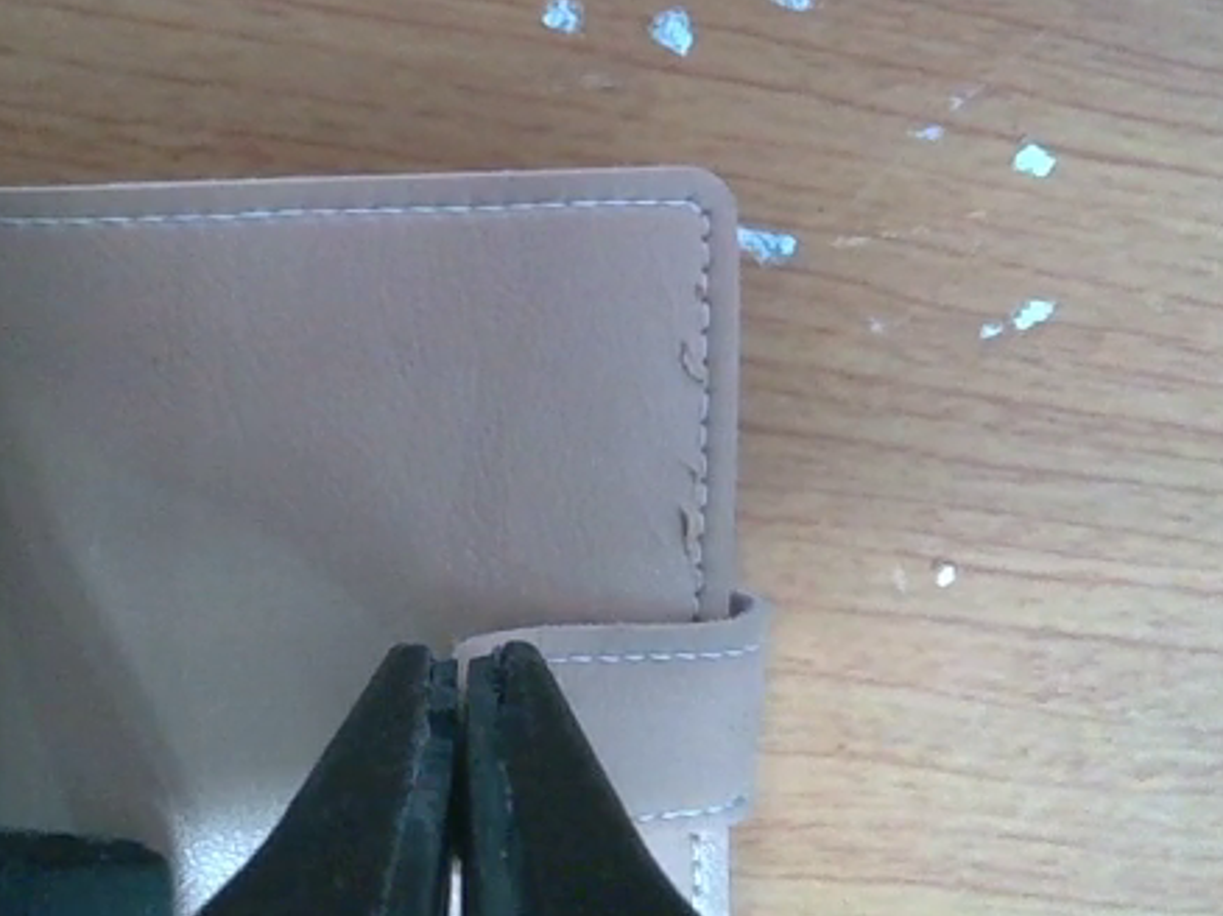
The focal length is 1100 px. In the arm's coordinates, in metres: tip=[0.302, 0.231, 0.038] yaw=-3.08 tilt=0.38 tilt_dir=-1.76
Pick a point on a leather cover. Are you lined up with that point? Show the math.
Leather cover: at (280, 428)
Spot straight below the gripper: (450, 576)
Error right in the image: about -0.017 m
Error up in the image: about 0.022 m
Image right, in the arm's axes = (cos(yaw), sin(yaw)) = (cos(-3.08), sin(-3.08)) = (-0.998, -0.062)
Image up, in the arm's axes = (-sin(yaw), cos(yaw)) = (0.062, -0.998)
Move = error right * image right + error up * image up = -0.017 * (-0.998, -0.062) + 0.022 * (0.062, -0.998) = (0.018, -0.021) m
Target = tip + move = (0.302, 0.231) + (0.018, -0.021) = (0.320, 0.210) m
Length of the move = sqrt(0.018^2 + (-0.021)^2) = 0.028 m
Lined up (within 0.02 m)? 0.028 >= 0.02, so no
